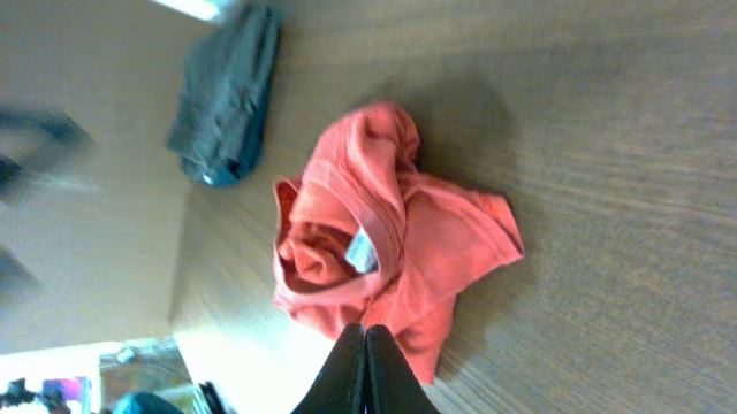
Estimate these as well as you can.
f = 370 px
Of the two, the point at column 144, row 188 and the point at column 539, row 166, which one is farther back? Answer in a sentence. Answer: I think the point at column 144, row 188.
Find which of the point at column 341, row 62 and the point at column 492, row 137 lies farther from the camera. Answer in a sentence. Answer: That would be the point at column 341, row 62.
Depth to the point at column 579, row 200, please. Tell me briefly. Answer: 9.1 inches.
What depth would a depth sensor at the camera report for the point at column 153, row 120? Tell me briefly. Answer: Close to 34.2 inches.
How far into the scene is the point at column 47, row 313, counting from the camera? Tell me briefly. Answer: Maybe 33.4 inches.
